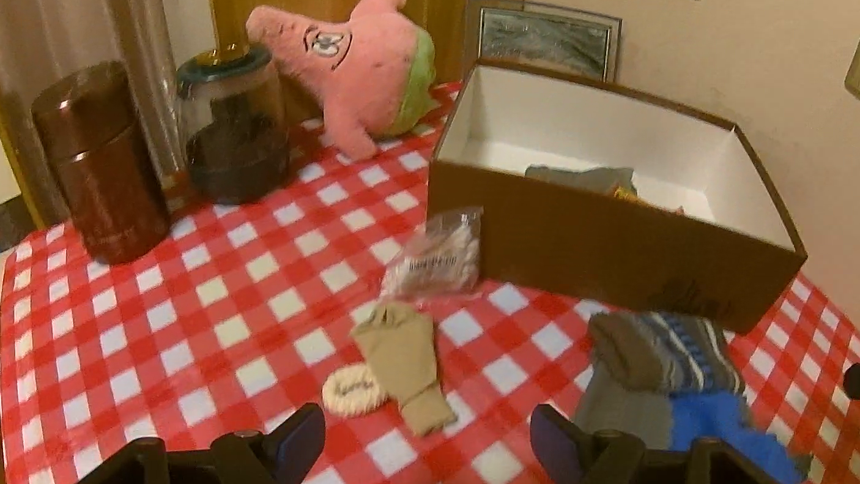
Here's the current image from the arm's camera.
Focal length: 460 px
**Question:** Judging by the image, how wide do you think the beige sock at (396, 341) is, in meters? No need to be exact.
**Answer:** Best guess: 0.05 meters.

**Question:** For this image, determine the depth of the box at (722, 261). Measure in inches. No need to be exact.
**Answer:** Close to 13 inches.

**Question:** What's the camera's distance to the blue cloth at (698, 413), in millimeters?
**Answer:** Depth: 301 millimeters.

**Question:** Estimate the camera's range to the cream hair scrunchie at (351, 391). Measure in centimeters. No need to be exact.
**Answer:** Looks like 33 centimeters.

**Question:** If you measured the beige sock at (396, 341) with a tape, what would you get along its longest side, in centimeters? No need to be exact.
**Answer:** It comes to about 11 centimeters.

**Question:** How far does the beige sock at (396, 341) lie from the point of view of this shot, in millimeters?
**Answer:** The camera is 336 millimeters from the beige sock at (396, 341).

